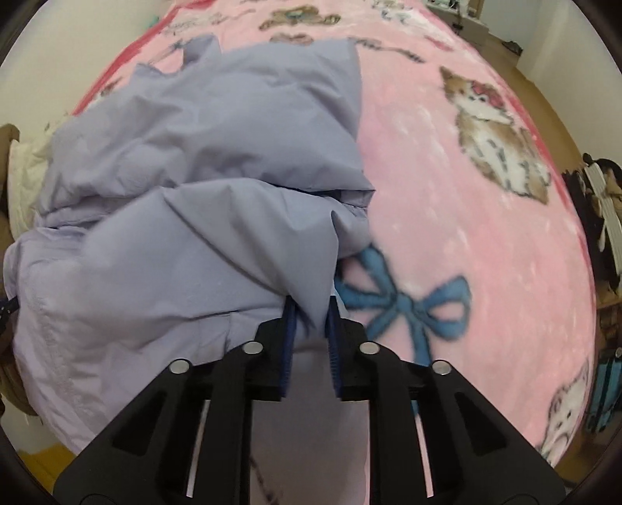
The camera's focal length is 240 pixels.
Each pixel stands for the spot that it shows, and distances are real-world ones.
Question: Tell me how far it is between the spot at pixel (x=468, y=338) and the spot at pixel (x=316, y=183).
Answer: That's roughly 16.2 centimetres.

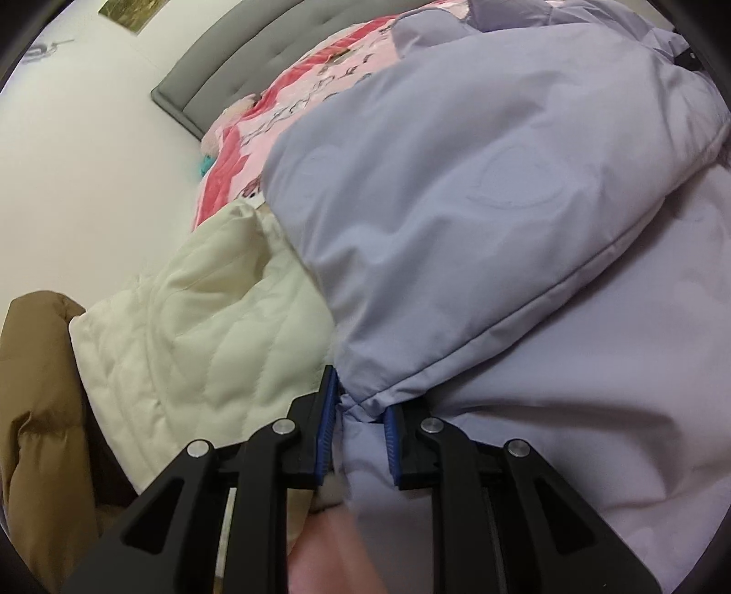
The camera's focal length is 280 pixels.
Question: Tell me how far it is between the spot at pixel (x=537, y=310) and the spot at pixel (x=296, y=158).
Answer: That's roughly 14.8 centimetres.

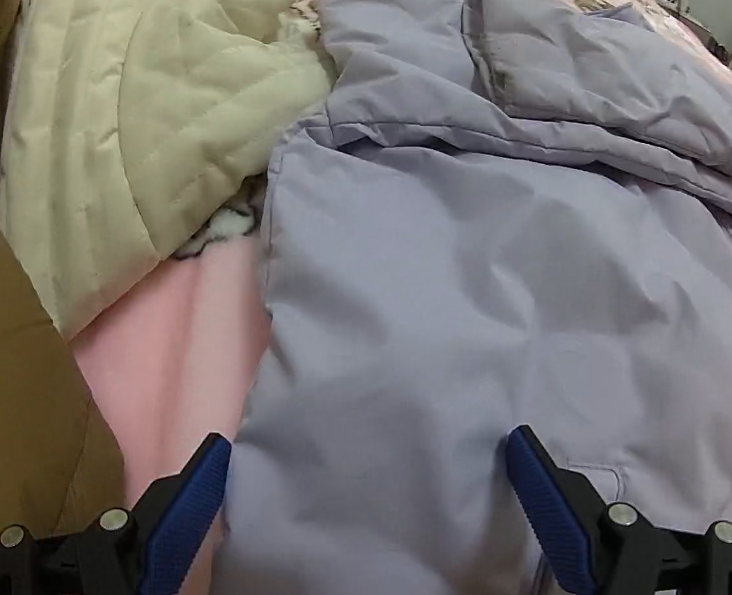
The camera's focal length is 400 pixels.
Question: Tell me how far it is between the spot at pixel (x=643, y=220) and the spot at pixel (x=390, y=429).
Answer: That's roughly 14.8 centimetres.

